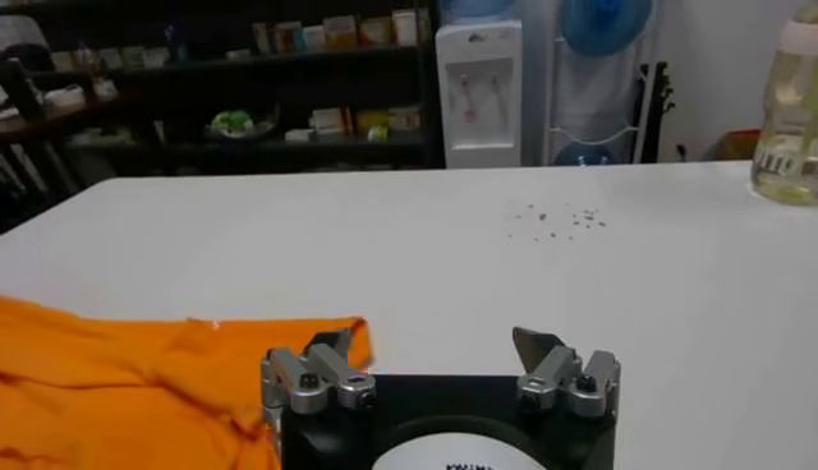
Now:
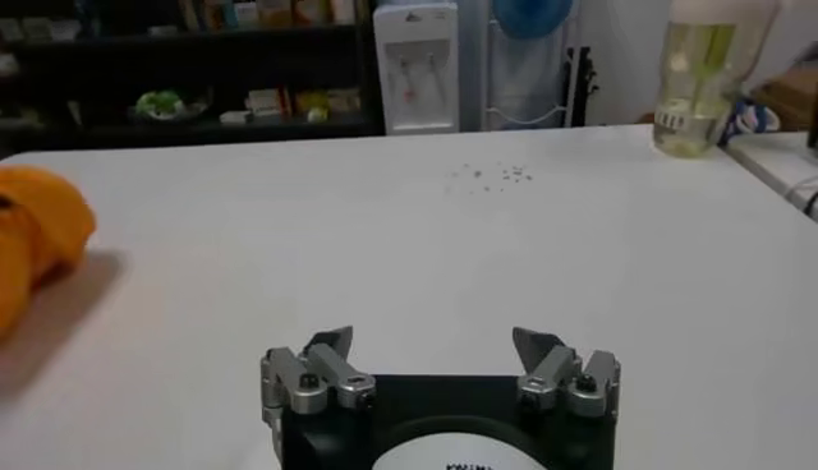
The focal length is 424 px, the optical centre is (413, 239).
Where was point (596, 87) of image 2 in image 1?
[672, 104]
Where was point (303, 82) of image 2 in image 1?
[365, 101]
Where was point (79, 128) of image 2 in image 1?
[163, 144]
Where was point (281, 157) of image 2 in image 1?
[341, 189]
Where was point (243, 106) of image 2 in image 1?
[307, 124]
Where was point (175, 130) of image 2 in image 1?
[245, 148]
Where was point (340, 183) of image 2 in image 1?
[398, 221]
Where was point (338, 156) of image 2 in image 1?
[397, 190]
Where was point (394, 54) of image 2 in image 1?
[455, 74]
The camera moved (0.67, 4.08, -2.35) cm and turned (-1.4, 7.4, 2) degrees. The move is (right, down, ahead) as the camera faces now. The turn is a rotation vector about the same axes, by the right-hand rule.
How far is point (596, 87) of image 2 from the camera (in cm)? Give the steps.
In image 1: (672, 104)
Lens distortion: small
With the camera's turn undone = (672, 104) rotated by (1.4, -7.4, -2) degrees = (599, 94)
Shift in y = 94 - 87 = 7 px, too small to triangulate
Estimated depth: about 175.8 cm
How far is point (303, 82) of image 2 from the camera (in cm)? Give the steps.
In image 1: (365, 101)
Lens distortion: small
With the camera's turn undone = (365, 101) rotated by (1.4, -7.4, -2) degrees = (303, 89)
Shift in y = 89 - 82 = 7 px, too small to triangulate
Estimated depth: about 193.6 cm
